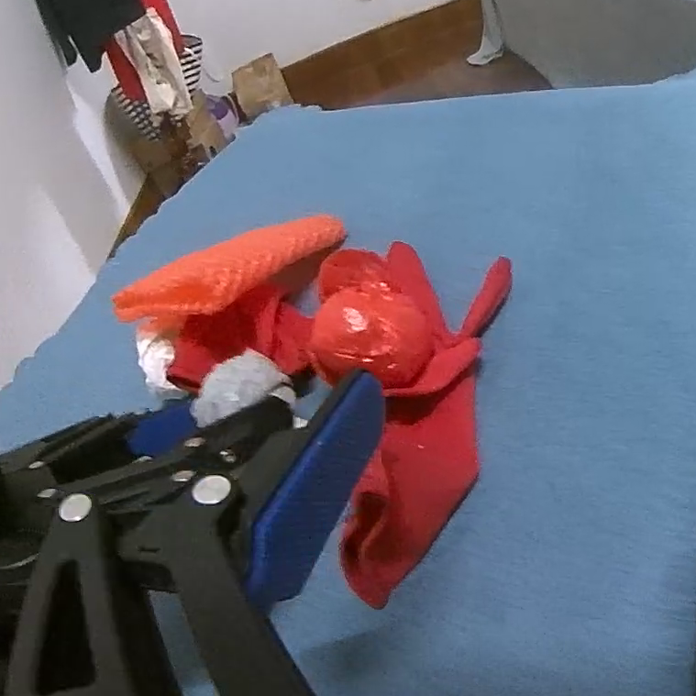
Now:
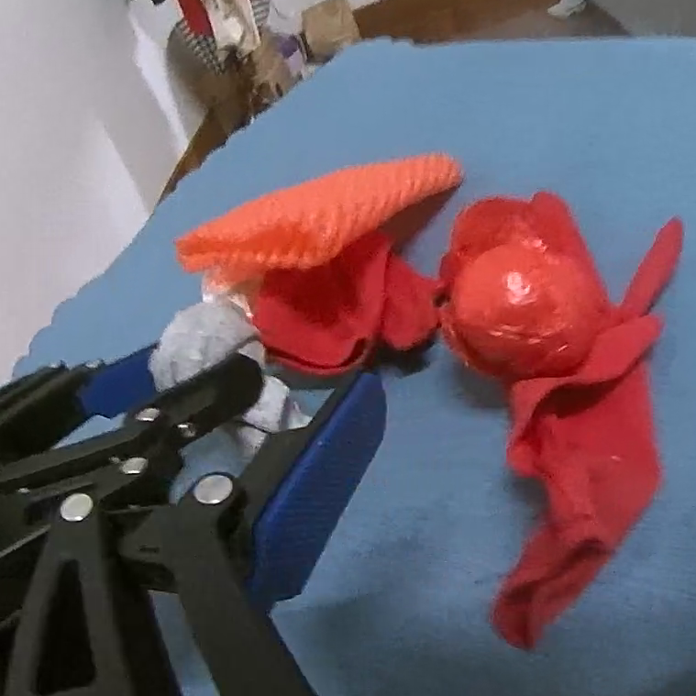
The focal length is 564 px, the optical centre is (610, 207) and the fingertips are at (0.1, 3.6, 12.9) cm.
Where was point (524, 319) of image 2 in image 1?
[357, 343]
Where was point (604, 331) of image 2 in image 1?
[438, 353]
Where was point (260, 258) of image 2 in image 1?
[175, 308]
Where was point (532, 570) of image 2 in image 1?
[373, 541]
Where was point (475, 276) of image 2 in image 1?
[325, 312]
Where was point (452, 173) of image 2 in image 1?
[335, 231]
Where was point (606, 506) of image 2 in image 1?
[430, 492]
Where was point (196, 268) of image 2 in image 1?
[129, 319]
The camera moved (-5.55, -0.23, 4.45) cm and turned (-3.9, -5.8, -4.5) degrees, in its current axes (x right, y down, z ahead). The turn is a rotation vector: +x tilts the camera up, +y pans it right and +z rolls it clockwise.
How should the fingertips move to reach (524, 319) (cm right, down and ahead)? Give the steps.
Same point in image 1: (357, 343)
Lens distortion: too large to triangulate
Depth: about 17.3 cm
Right of the camera = (x - centre x) * depth / focal length = (524 - 610) * 17.3 / 564 = -2.6 cm
Down from the camera = (y - centre y) * depth / focal length = (319 - 207) * 17.3 / 564 = 3.4 cm
From the fingertips = (right, down, depth) - fingertips = (-2.6, 3.4, 17.3) - (0.1, 3.6, 12.9) = (-2.7, -0.2, 4.4) cm
Between the fingers? no
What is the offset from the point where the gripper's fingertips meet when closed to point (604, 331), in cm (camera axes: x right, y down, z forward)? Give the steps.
Same point in image 1: (438, 353)
Lens distortion: too large to triangulate
Depth: about 20.2 cm
Right of the camera = (x - centre x) * depth / focal length = (604 - 610) * 20.2 / 564 = -0.2 cm
Down from the camera = (y - centre y) * depth / focal length = (331 - 207) * 20.2 / 564 = 4.4 cm
From the fingertips = (right, down, depth) - fingertips = (-0.2, 4.4, 20.2) - (0.1, 3.6, 12.9) = (-0.3, 0.8, 7.3) cm
Between the fingers? no
